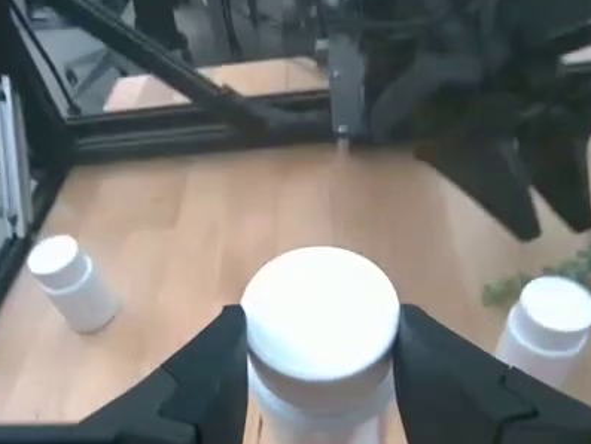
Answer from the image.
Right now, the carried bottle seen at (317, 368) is 1.6 cm from the gripper tips.
